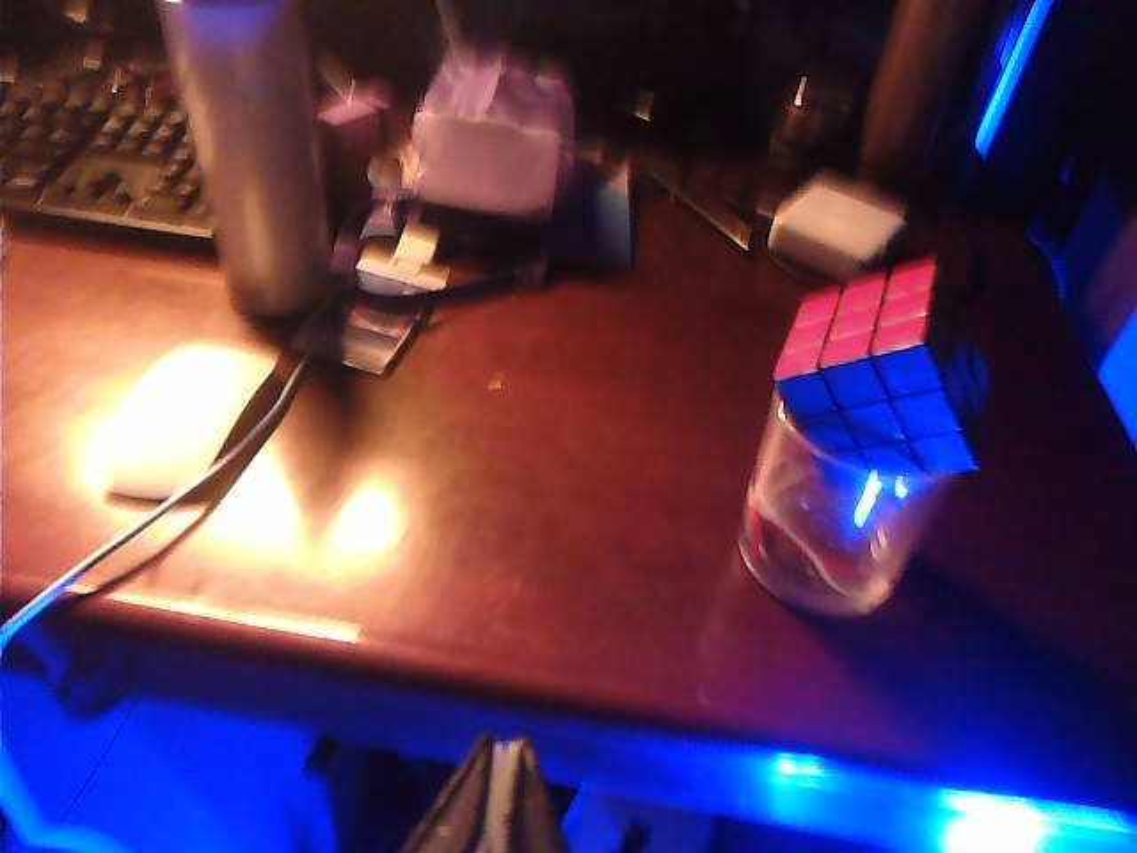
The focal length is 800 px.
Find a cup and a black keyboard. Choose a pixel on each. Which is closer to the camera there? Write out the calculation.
Cup: pixel (830, 525), depth: about 33.3 cm
Black keyboard: pixel (96, 150), depth: about 57.2 cm
Compare the depths: 33.3 < 57.2
Closer: cup
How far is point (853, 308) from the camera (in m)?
0.318
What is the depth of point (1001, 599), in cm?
37.9
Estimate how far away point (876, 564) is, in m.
0.347
